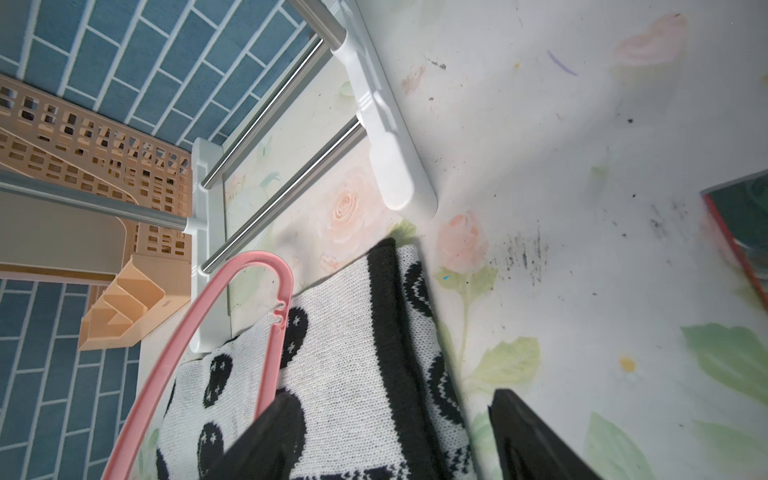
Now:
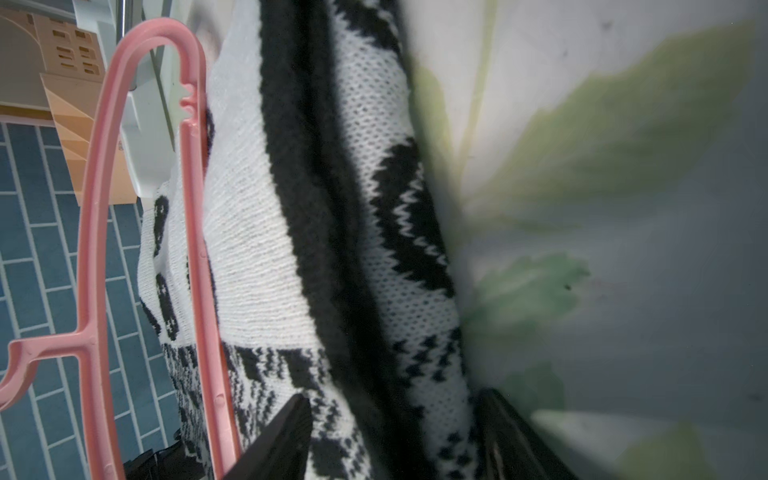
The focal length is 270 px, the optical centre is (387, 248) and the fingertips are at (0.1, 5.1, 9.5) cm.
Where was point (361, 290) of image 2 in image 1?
[426, 424]
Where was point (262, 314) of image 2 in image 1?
[356, 446]
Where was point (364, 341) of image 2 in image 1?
[434, 451]
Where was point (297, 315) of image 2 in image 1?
[387, 443]
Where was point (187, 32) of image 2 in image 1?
[284, 265]
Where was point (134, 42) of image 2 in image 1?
[241, 261]
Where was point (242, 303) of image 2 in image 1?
[338, 440]
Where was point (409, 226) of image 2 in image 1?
[444, 393]
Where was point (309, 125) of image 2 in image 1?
[404, 349]
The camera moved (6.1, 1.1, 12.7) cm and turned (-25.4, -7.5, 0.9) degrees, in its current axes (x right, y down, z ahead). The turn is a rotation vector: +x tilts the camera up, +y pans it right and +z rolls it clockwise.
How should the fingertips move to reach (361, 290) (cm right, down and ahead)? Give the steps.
In image 1: (426, 424)
Lens distortion: small
Without the rotation = (426, 424) rotated by (25.4, 7.5, -0.9) degrees = (456, 286)
Shift in x = 456 - 361 = 95 px
Pixels from centre = 456 - 387 = 69 px
Depth = (focal length × move right - pixels from centre × move ahead) / shift = (270 × 6.1 - 69 × 12.7) / 95 = (1647 - 876.3) / 95 = 770.7 / 95 = 8.1 cm
Right of the camera = (x - centre x) × depth / focal length = (361 - 387) × 8.1 / 270 = -0.8 cm
Down from the camera = (y - centre y) × depth / focal length = (290 - 248) × 8.1 / 270 = 1.3 cm
Offset = (right, down, depth) - fingertips = (-0.8, 1.3, 8.1) - (0.1, 5.1, 9.5) = (-0.9, -3.8, -1.4) cm
Is that point where the fingertips would close? no
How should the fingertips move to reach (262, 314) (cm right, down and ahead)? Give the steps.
In image 1: (356, 446)
Lens distortion: small
Without the rotation = (356, 446) rotated by (25.4, 7.5, -0.9) degrees = (396, 299)
Shift in x = 396 - 262 = 134 px
Pixels from centre = 396 - 387 = 9 px
Depth = (focal length × move right - pixels from centre × move ahead) / shift = (270 × 6.1 - 9 × 12.7) / 134 = (1647 - 114.3) / 134 = 1532.7 / 134 = 11.4 cm
Right of the camera ≈ -5.4 cm
Down from the camera ≈ 2.6 cm
Offset = (right, down, depth) - fingertips = (-5.4, 2.6, 11.4) - (0.1, 5.1, 9.5) = (-5.5, -2.5, 1.9) cm
Is that point where the fingertips would close? no
